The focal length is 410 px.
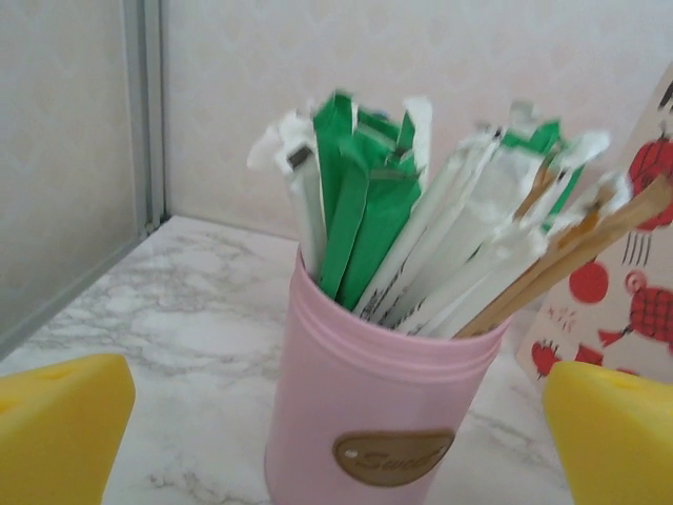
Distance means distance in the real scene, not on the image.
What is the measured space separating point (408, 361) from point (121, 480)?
0.197 m

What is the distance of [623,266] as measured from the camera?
0.290 m

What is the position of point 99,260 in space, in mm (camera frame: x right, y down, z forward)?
(-269, 11, 466)

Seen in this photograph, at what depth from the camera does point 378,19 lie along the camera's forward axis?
0.429 metres

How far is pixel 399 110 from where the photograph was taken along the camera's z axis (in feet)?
1.539

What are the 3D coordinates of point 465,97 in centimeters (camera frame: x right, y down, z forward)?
(14.3, -16.9, 45.1)

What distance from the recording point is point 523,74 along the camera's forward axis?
431 mm

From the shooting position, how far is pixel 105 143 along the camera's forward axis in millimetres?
442

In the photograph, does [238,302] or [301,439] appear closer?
[301,439]

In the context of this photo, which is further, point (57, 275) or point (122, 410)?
point (57, 275)

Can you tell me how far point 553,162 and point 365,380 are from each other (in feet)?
0.360

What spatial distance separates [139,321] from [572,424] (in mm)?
348

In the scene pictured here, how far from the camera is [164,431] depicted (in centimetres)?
26.9

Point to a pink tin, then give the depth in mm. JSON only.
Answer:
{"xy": [368, 410], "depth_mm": 169}

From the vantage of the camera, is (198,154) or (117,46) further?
(198,154)

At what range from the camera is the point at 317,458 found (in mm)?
193

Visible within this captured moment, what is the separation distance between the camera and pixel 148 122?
49.8 centimetres

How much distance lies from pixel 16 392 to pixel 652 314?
12.93 inches
